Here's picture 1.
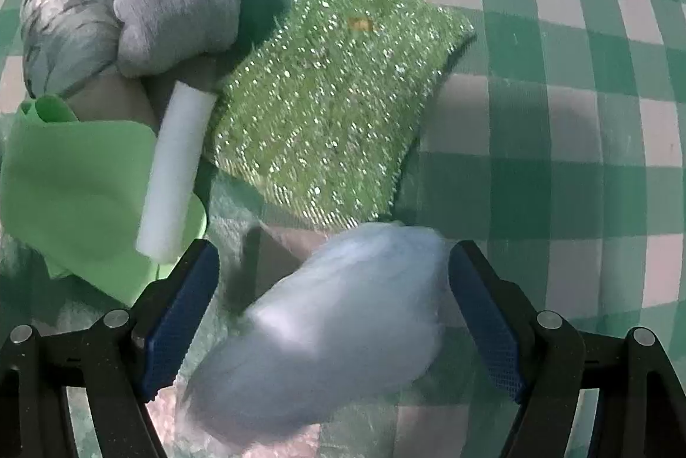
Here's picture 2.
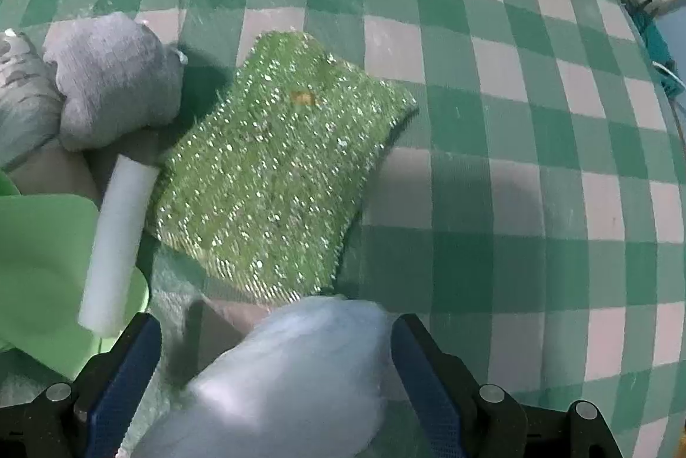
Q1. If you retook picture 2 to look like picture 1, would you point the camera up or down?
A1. down

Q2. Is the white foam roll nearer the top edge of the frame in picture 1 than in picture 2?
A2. yes

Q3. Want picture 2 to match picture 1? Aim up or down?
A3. down

